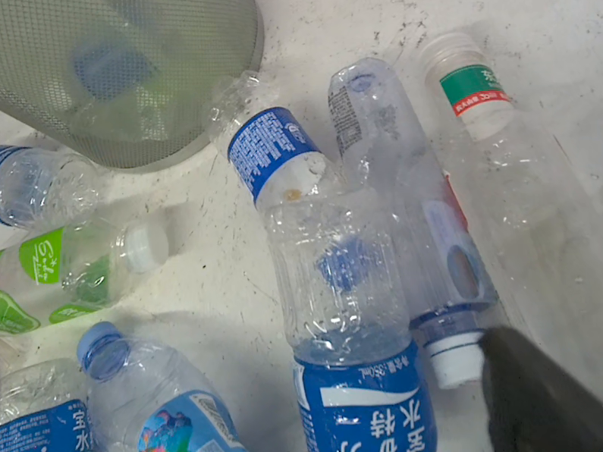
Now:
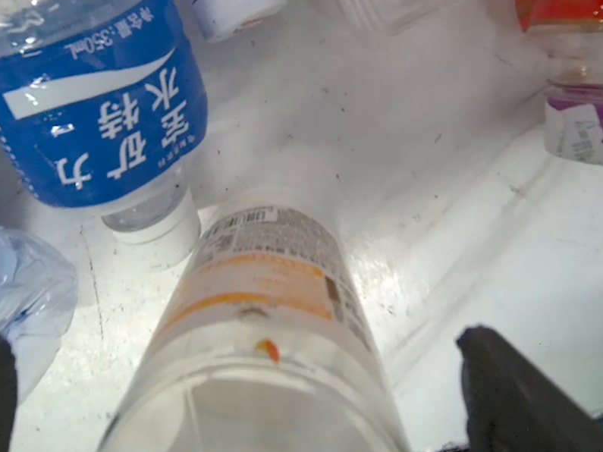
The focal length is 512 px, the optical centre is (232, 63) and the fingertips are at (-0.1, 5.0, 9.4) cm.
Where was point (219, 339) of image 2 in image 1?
out of view
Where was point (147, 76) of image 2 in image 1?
[401, 401]
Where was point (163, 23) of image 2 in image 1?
[413, 368]
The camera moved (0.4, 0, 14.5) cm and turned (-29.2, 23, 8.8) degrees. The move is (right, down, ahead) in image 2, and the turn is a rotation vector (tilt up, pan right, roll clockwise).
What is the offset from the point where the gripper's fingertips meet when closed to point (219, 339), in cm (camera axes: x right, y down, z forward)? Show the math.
Same point in image 1: out of view, so can't triangulate
Depth ≈ 9.3 cm
Right of the camera ≈ -0.2 cm
Down from the camera ≈ 4.7 cm
From the fingertips = (right, down, depth) − fingertips = (-0.2, 4.7, 9.3) − (-0.1, 5.0, 9.4) = (-0.1, -0.3, -0.1) cm
Between the fingers? yes
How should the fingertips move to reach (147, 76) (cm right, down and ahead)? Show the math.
Same point in image 1: (401, 401)
Lens distortion: small
Without the rotation = (401, 401) rotated by (29.2, -23, -8.8) degrees = (199, 83)
Parallax in x = 199 − 147 = 52 px
Pixels from centre = 199 − 232 = -33 px
Depth = (focal length × move right − pixels from centre × move ahead) / parallax = (512 × 0.4 − (-33) × 14.5) / 52 = (204.8 − (-478.5)) / 52 = 683.3 / 52 = 13.1 cm
Right of the camera = (x − centre x) × depth / focal length = (147 − 232) × 13.1 / 512 = -2.2 cm
Down from the camera = (y − centre y) × depth / focal length = (76 − 63) × 13.1 / 512 = 0.3 cm
From the fingertips = (right, down, depth) − fingertips = (-2.2, 0.3, 13.1) − (-0.1, 5.0, 9.4) = (-2.1, -4.7, 3.7) cm
Between the fingers? no
